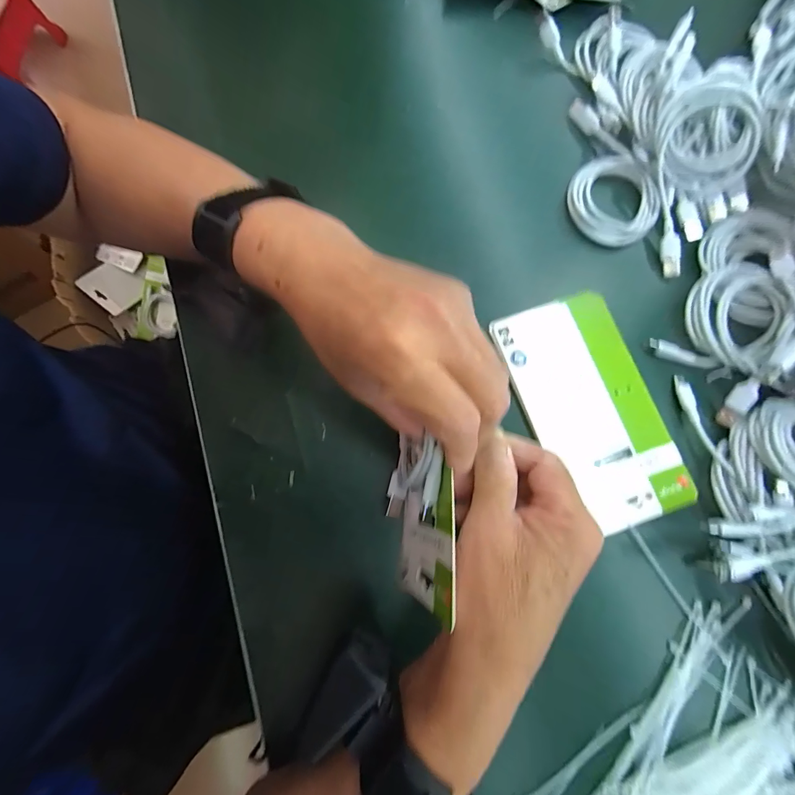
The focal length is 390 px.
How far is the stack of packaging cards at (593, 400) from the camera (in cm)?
31.2
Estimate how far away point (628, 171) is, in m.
0.339
